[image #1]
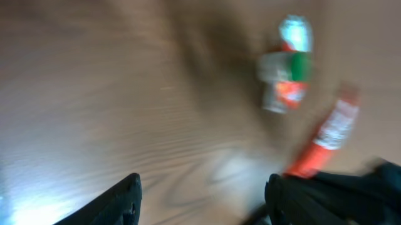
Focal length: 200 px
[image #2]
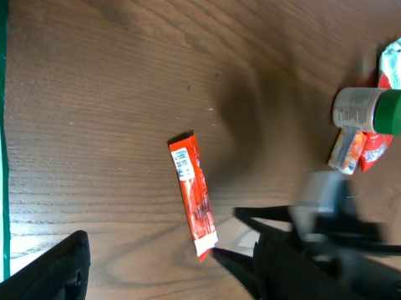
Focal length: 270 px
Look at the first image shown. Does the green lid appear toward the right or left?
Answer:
right
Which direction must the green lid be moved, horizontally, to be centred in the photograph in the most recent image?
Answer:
left
